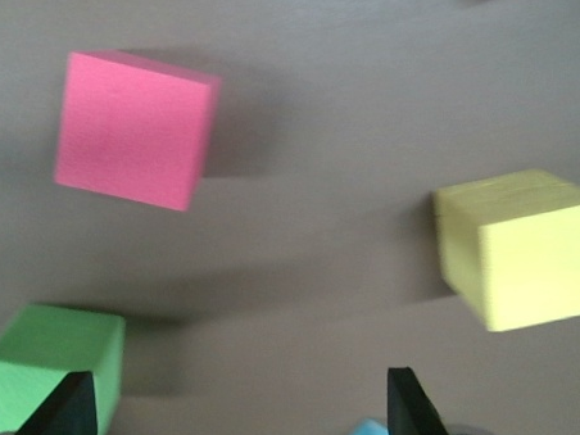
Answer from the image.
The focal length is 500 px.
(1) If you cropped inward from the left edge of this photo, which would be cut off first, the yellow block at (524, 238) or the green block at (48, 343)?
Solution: the green block
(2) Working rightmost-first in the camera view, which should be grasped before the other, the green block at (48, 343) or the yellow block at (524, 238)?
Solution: the yellow block
